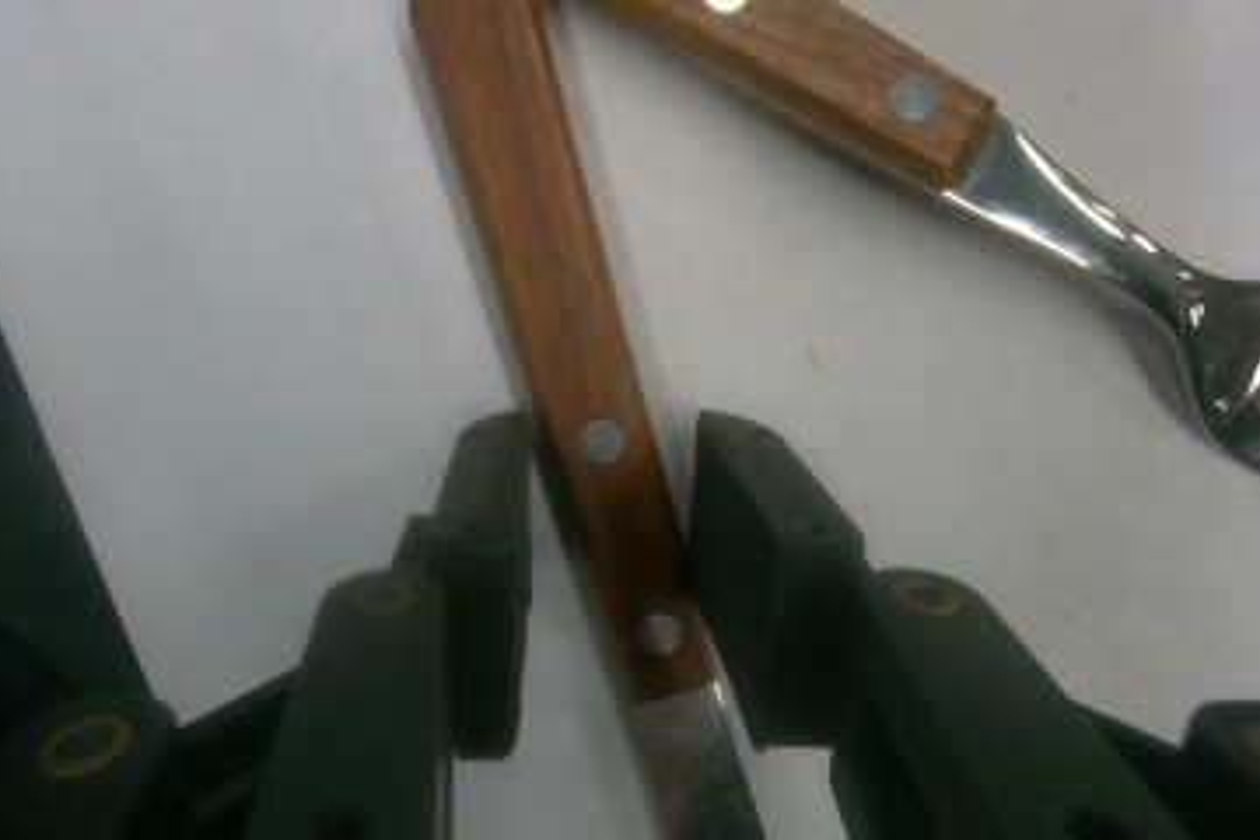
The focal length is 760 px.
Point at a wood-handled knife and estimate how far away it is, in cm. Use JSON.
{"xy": [558, 299], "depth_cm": 9.9}
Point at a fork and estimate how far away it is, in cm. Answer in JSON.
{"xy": [925, 134], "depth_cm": 9.4}
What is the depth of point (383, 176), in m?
0.107
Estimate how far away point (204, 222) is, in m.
0.107
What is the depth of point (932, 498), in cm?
11.3
